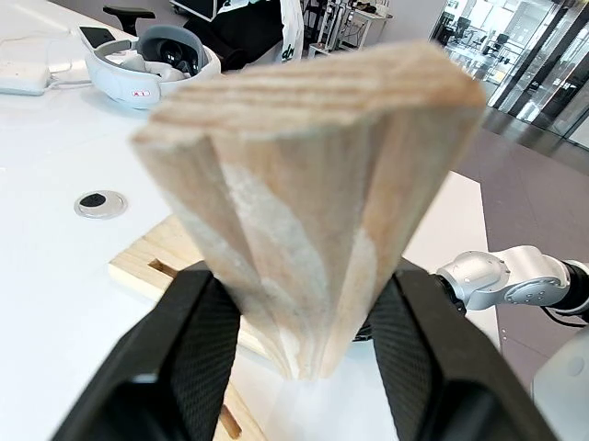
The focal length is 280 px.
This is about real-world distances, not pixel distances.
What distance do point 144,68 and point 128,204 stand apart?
431 millimetres

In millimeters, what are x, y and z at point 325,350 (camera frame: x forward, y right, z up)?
(98, 9, -39)

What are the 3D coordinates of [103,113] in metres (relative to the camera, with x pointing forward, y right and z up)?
(0.525, -0.371, 0.240)

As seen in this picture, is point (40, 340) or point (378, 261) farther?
point (40, 340)

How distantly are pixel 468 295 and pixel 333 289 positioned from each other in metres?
0.321

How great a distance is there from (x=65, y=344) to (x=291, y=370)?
253mm

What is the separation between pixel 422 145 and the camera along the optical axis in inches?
1.80

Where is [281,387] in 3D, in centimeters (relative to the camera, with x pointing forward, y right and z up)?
(27.5, -1.9, -14.5)

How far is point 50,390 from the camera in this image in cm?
22.6

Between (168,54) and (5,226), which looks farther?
(168,54)

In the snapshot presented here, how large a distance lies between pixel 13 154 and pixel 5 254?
0.650ft

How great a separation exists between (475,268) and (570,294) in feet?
0.392

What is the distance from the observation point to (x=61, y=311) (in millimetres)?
270

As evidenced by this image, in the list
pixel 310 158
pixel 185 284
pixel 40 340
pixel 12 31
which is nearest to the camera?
pixel 310 158

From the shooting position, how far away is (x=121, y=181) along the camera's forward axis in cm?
41.3

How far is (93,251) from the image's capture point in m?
0.324

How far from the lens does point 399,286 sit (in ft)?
0.222

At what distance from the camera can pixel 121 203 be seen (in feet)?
1.252

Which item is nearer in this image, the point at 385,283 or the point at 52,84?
the point at 385,283

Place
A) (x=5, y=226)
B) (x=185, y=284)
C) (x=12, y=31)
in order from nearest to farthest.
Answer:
(x=185, y=284) → (x=5, y=226) → (x=12, y=31)

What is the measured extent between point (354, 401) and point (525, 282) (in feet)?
0.772

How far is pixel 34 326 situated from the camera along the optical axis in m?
0.255

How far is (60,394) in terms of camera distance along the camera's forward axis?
8.91 inches
